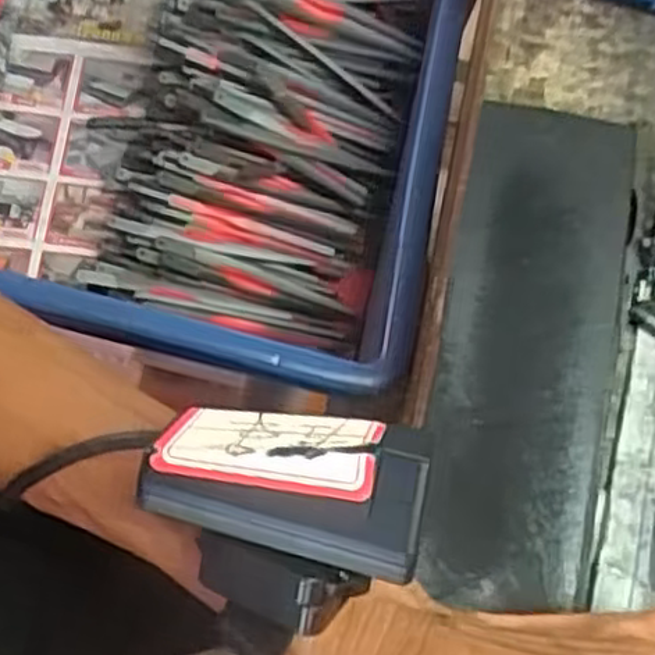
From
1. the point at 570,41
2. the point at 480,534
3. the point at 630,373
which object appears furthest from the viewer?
the point at 570,41

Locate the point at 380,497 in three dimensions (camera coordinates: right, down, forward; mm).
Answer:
(11, 39, 213)

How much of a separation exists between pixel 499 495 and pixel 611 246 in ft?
0.336

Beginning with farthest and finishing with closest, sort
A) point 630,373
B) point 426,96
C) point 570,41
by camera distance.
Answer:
point 426,96 > point 570,41 > point 630,373

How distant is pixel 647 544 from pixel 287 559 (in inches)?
6.26

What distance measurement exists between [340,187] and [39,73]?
0.181 meters

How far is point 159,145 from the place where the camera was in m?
0.433

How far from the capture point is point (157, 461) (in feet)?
0.722

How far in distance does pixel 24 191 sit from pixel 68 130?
0.043 metres

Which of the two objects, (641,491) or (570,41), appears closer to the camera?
(641,491)

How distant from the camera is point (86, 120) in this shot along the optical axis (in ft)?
1.543

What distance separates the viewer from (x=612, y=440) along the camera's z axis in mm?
338

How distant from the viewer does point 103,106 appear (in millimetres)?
475

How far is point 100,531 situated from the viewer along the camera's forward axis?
267 mm

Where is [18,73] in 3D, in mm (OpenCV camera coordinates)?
(-169, -140, 469)

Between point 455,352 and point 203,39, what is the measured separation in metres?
0.207

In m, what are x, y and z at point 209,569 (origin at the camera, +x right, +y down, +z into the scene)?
(-0.030, 0.061, 0.226)

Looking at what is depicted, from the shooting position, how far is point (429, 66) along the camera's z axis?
1.431 feet

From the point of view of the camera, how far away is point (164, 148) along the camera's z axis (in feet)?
1.410

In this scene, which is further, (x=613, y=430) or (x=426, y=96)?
(x=426, y=96)

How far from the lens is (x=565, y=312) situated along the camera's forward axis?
33.7cm

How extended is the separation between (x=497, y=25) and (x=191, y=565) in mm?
262

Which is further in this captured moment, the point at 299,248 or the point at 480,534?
the point at 299,248
